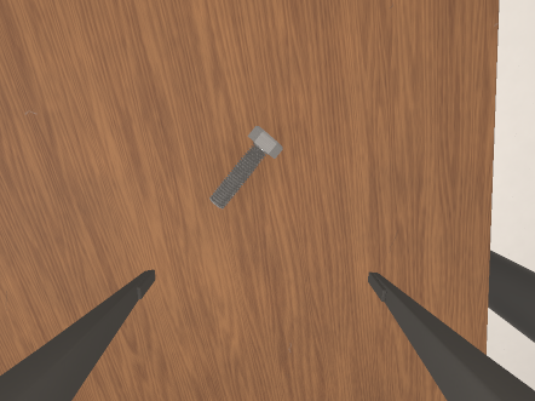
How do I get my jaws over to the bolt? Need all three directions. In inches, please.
left by 0.5 inches, then up by 1.4 inches, then forward by 4.8 inches
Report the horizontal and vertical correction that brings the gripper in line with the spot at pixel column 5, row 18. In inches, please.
left by 7.9 inches, then up by 5.8 inches
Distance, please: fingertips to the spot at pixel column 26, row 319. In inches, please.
12.0 inches
